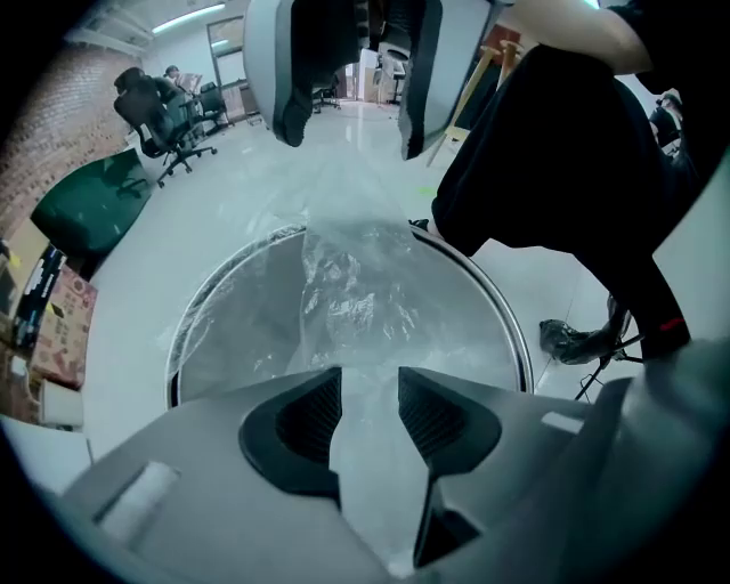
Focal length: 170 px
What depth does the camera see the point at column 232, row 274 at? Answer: 12.3 cm
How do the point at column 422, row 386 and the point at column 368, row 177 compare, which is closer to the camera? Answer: the point at column 422, row 386
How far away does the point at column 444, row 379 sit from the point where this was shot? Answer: 7.3 cm
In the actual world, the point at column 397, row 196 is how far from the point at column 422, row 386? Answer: 79.6 cm
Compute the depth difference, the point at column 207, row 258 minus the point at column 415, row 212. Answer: -19.3 cm
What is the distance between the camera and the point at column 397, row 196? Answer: 71.8 cm
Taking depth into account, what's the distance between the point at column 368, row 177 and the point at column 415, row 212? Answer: 33.0 cm
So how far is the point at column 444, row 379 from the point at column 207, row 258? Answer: 73.9 cm
